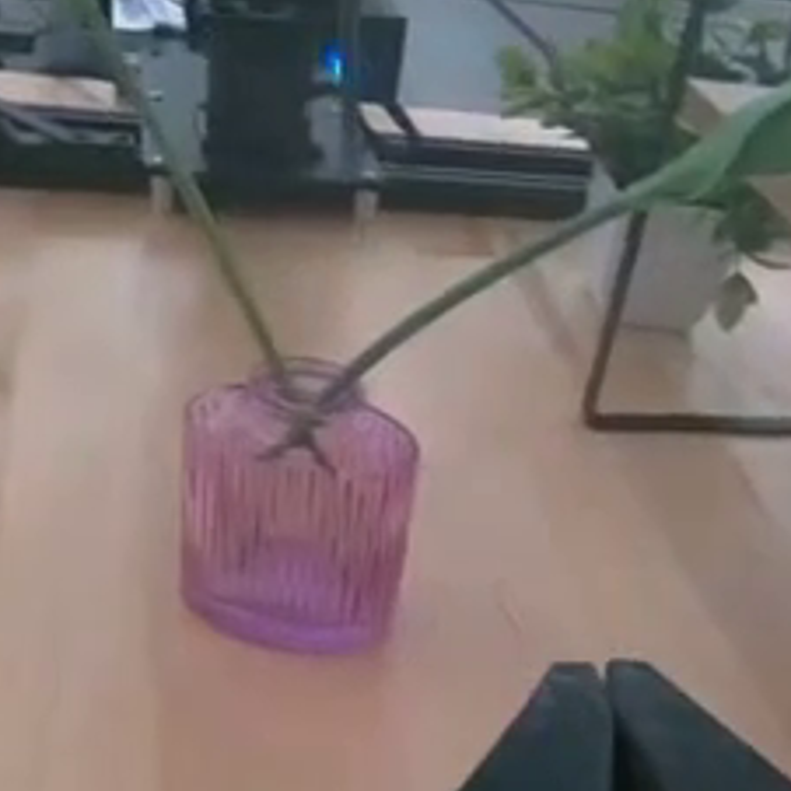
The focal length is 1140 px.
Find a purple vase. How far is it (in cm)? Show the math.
Pixel: (295, 516)
Endpoints: (292, 647), (306, 361)
Span in pixels = √((306 - 292)² + (647 - 361)²) = 286 px
Actual span ≈ 8.5 cm
Depth = focal length × actual span / span in pixels = 1140 × 8.5 / 286 = 33.9 cm
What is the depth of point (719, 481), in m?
0.467
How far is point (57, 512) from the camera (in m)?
0.376
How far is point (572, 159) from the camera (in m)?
0.674
